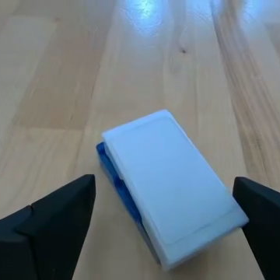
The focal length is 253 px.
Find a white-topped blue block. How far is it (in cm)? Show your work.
Position in the image: (169, 183)
Edge pixels: (132, 121), (206, 245)
Apparent size = √((206 − 132)² + (245 − 121)²) = 144 px
True size ≈ 6.1 cm
Depth = focal length × true size / apparent size = 253 × 6.1 / 144 = 10.7 cm
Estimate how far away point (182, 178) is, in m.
0.101
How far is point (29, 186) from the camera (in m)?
0.133
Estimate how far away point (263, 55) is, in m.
0.208
